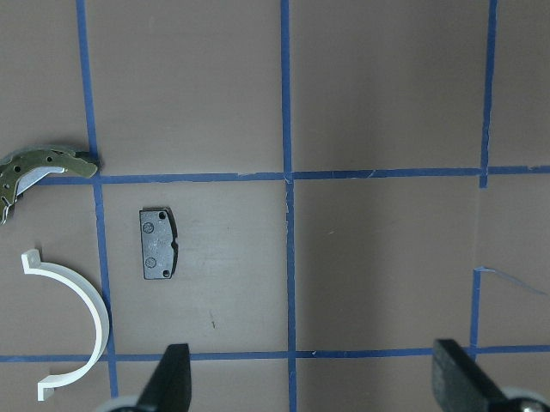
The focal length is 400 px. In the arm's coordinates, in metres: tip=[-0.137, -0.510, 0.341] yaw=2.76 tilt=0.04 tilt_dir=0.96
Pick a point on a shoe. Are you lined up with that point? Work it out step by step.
Shoe: at (39, 167)
Going straight down, the gripper lands at: (289, 214)
Gap right in the image: about -0.298 m
Gap up in the image: about 0.061 m
Image right, in the arm's axes = (cos(yaw), sin(yaw)) = (cos(2.76), sin(2.76)) = (-0.928, 0.372)
Image up, in the arm's axes = (-sin(yaw), cos(yaw)) = (-0.372, -0.928)
Move = gap right * image right + gap up * image up = -0.298 * (-0.928, 0.372) + 0.061 * (-0.372, -0.928) = (0.254, -0.167) m
Target = tip + move = (-0.137, -0.510) + (0.254, -0.167) = (0.117, -0.677) m
Distance to move = sqrt(0.254^2 + (-0.167)^2) = 0.304 m
Lined up (within 0.02 m)? 0.304 >= 0.02, so no
